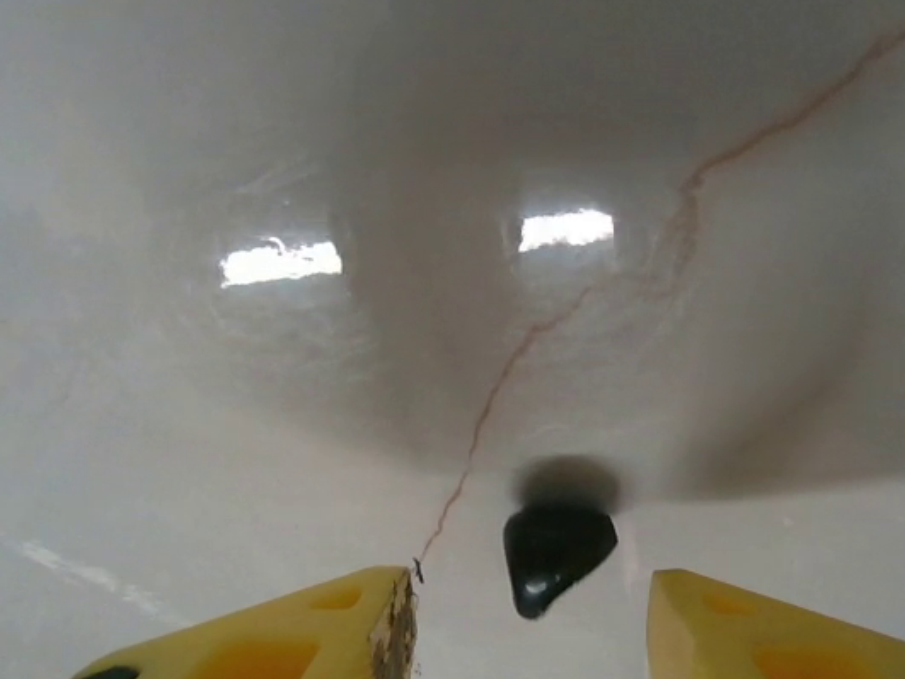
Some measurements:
how much left or right till im lined up with the thin brownish crack
Roughly is fine. Right 15mm
What left-right shift would put the TCP in line with the black earbud? Roughly is fine. Right 4mm
On the wrist camera, does the arm need to shift up or down to be pointed dead at the thin brownish crack? Up
